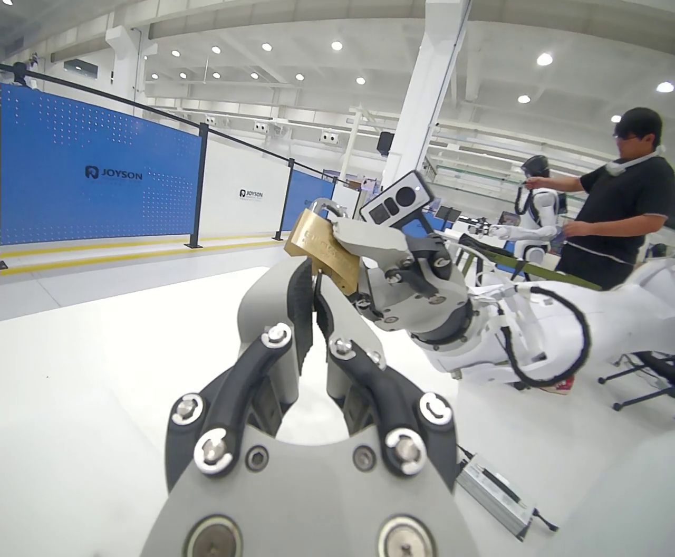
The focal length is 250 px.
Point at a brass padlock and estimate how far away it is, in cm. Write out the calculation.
Location: (320, 247)
Opposite edges: (298, 217), (358, 266)
Size in pixels = sqrt((358 - 298)**2 + (266 - 217)**2) = 77 px
Actual size ~ 4.3 cm
Distance from the camera = focal length * actual size / size in pixels = 250 * 4.3 / 77 = 14.0 cm
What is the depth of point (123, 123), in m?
1.671
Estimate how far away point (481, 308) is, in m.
0.219
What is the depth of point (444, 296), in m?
0.172
